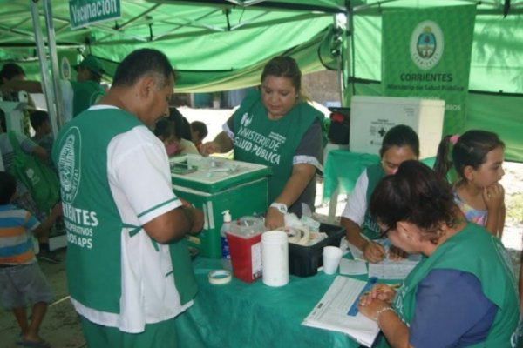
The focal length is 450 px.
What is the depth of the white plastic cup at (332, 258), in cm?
158.7
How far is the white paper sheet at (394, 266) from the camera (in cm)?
161.9
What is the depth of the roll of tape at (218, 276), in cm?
159.9
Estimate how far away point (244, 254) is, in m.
1.547
